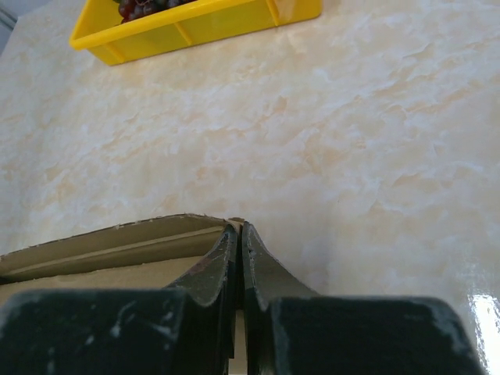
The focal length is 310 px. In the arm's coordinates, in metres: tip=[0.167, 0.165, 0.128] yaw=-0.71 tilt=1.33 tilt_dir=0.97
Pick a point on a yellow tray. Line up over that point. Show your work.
Yellow tray: pixel (200, 21)
Where the gripper would land: (304, 273)
Offset right in the picture ≈ -0.094 m
Offset up in the picture ≈ 0.298 m
Picture right, in the arm's axes = (cos(yaw), sin(yaw)) = (cos(-0.71), sin(-0.71)) = (0.758, -0.652)
Picture up, in the arm's axes = (-sin(yaw), cos(yaw)) = (0.652, 0.758)
Move = offset right × picture right + offset up × picture up = -0.094 × (0.758, -0.652) + 0.298 × (0.652, 0.758) = (0.123, 0.287) m
New position = tip + move = (0.167, 0.165) + (0.123, 0.287) = (0.290, 0.452) m
Distance to move = √(0.123² + 0.287²) = 0.312 m
Lined up before moving (within 0.02 m)? 0.312 ≥ 0.02, so no
